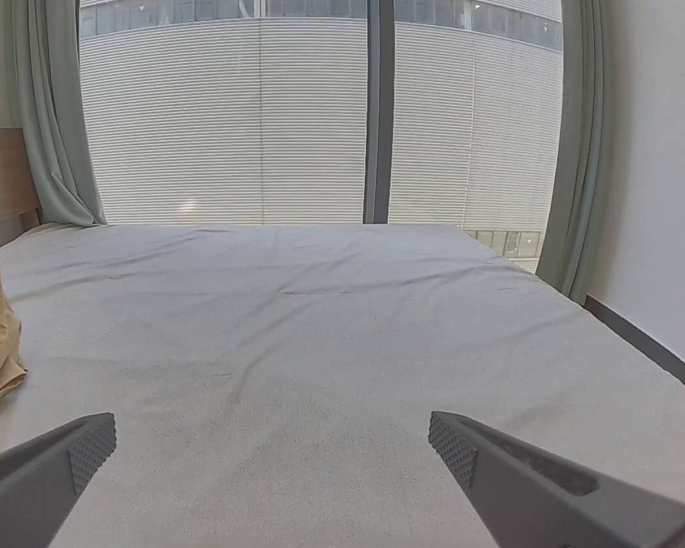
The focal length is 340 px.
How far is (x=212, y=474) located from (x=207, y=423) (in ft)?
0.28

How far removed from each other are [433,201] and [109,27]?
1.70m

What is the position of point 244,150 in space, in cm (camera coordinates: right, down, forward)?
(-42.4, -54.9, 140.7)

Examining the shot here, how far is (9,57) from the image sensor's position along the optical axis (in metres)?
0.84

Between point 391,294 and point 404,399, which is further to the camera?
point 391,294

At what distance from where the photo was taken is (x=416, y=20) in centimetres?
124.0

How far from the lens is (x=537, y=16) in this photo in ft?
4.24

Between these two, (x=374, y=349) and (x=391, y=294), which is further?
(x=391, y=294)

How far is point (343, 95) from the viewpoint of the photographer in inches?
55.65

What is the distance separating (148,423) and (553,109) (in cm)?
195.2

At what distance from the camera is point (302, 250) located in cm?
110.9

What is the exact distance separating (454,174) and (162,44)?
4.716 feet

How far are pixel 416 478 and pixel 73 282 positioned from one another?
898 millimetres

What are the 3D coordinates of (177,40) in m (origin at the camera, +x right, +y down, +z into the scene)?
(-0.680, -1.020, 1.158)

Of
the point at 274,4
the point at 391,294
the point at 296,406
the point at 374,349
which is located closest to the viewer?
the point at 296,406

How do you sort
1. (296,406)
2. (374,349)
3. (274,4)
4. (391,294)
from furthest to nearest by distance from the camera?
(274,4)
(391,294)
(374,349)
(296,406)

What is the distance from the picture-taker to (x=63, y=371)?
441 millimetres

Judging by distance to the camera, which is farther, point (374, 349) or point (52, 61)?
point (52, 61)

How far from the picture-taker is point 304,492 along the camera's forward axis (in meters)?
0.35

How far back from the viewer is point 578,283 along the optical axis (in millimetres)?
1570

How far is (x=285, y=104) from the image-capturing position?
1375 mm

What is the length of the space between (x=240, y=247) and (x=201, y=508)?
0.89 metres

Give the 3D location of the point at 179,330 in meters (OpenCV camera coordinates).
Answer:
(-0.314, 0.115, 0.613)
